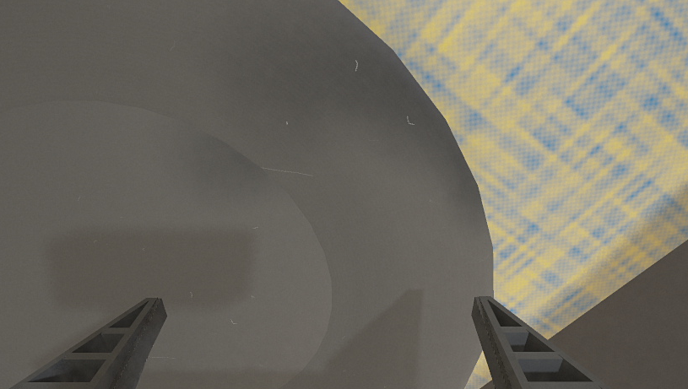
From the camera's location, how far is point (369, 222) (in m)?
0.142

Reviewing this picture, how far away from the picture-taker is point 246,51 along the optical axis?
4.43 inches

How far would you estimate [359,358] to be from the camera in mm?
177

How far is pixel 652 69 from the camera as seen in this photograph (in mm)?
126

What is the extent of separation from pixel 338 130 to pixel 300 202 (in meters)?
0.034

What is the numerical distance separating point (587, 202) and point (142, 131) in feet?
0.500

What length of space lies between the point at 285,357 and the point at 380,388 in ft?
0.140

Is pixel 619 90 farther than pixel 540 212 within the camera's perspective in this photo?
No

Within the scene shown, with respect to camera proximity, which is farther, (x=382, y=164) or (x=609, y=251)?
(x=609, y=251)

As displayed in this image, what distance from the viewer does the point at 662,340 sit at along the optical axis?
1.573 feet

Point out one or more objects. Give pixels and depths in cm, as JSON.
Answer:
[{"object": "plate", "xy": [224, 196], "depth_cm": 14.5}]

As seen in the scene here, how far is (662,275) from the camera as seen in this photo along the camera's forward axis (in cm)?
51.9

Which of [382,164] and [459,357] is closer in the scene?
[382,164]

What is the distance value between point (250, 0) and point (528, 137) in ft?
0.310

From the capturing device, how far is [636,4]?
0.387ft

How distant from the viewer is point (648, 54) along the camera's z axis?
0.408 feet

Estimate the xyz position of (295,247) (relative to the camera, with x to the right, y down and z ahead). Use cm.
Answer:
(-1.8, 2.0, 15.5)

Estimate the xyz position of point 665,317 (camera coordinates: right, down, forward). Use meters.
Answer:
(0.372, 0.143, 0.489)
